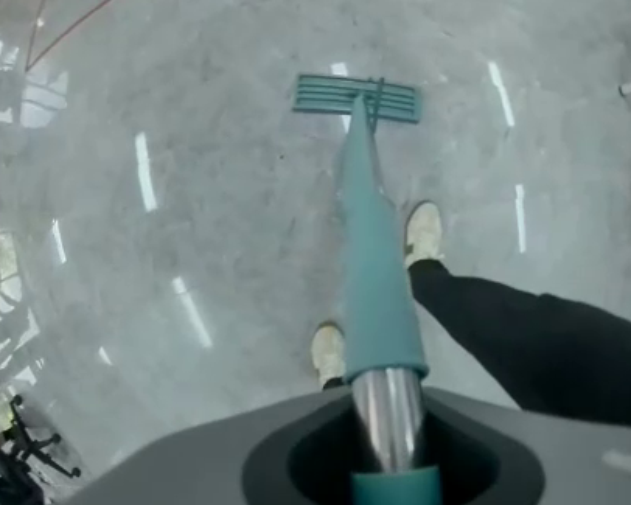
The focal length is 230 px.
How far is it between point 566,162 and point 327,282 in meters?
0.966

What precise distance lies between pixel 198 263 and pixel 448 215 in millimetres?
690

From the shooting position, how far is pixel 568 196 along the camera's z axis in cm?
53.7

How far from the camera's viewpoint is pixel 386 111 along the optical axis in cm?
53.4

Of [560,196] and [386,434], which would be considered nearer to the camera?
[386,434]

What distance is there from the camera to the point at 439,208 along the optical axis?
0.575 meters

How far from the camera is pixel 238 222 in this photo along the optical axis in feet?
1.968

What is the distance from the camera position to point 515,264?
1.914 ft

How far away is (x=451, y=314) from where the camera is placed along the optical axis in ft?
1.085

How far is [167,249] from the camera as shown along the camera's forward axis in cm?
61.4

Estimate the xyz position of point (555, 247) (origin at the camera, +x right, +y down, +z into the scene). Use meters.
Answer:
(0.856, -0.043, 0.565)

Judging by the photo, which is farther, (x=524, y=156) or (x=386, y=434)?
(x=524, y=156)

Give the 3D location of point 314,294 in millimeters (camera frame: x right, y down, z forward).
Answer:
(-4, 111, 620)

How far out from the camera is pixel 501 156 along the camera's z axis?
0.543m

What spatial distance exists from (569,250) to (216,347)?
128.9 cm

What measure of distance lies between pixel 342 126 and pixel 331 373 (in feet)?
2.112

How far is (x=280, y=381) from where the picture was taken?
65.5 centimetres

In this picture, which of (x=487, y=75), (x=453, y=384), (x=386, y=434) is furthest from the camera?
(x=453, y=384)

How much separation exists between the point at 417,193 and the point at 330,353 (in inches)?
19.31

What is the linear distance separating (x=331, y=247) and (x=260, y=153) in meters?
0.296

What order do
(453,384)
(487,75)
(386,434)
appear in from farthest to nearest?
(453,384) → (487,75) → (386,434)

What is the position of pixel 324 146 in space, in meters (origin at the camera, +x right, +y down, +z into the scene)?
(0.014, -0.263, 0.567)
